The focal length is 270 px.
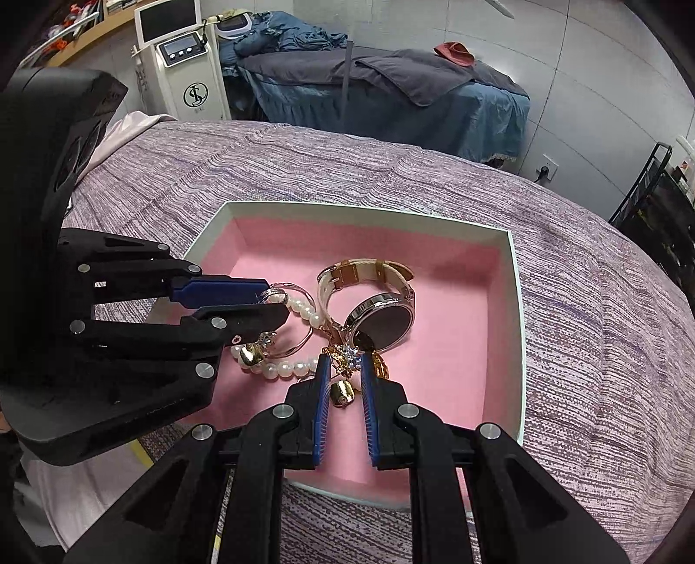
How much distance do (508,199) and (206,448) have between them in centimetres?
29.7

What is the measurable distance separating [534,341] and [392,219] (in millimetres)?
126

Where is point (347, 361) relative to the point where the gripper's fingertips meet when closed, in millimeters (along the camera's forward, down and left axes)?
(5, -1, 1)

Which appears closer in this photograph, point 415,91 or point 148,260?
point 148,260

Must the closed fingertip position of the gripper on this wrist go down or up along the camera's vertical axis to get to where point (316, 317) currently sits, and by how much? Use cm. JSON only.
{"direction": "up", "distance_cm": 2.1}

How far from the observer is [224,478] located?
60 millimetres

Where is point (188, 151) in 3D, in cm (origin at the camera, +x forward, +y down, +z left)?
(33.3, -23.0, 25.8)

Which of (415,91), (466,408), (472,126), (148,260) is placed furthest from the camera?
(472,126)

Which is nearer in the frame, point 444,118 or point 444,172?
point 444,172

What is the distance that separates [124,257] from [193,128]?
18.62 inches

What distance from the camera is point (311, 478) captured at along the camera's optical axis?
111 mm

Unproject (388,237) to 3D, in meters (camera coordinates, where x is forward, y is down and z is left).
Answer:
(0.168, -0.035, -0.027)

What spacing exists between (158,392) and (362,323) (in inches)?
3.80

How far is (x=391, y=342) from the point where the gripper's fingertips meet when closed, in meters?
0.033

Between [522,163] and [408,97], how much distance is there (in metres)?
0.774

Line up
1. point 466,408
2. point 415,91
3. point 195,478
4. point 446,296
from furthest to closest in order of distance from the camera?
1. point 415,91
2. point 446,296
3. point 466,408
4. point 195,478

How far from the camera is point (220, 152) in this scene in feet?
1.017

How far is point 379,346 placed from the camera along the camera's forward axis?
149 millimetres

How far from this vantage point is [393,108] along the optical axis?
1.935 feet

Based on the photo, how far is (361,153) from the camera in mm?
294

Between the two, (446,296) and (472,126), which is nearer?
(446,296)

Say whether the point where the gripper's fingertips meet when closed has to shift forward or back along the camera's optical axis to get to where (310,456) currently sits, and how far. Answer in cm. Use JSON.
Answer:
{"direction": "back", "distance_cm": 6.4}

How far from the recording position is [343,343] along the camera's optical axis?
0.143 m

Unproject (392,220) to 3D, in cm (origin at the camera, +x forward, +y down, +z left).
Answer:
(15.7, -4.4, -2.7)

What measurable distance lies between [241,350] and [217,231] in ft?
0.291

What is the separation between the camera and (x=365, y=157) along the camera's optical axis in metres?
0.287

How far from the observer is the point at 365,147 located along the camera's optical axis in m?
0.306
